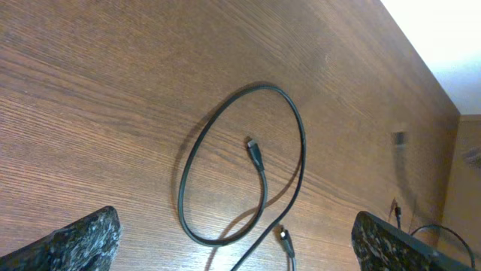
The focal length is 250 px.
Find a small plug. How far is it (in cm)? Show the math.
Position in the image: (252, 147)
Edges: (250, 140), (261, 171)
Size in pixels = √((261 - 250)² + (171 - 140)²) = 33 px
True size ≈ 4.6 cm
Depth = focal length · true size / size in pixels = 250 · 4.6 / 33 = 34.8 cm
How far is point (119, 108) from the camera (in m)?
0.24
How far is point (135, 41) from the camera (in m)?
0.24
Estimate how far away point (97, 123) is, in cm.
22.7
